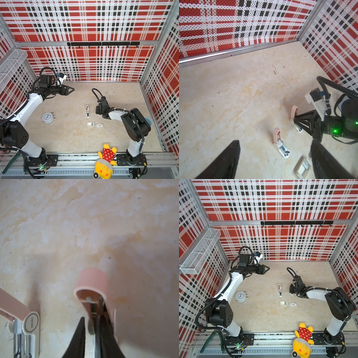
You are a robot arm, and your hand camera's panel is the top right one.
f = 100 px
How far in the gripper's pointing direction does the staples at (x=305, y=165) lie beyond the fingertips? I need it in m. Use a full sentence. The along-axis distance from the fingertips to the staples at (x=305, y=165) works out to 0.142 meters.
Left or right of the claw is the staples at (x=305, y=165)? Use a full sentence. Compared with the jaws, the staples at (x=305, y=165) is off to the right.
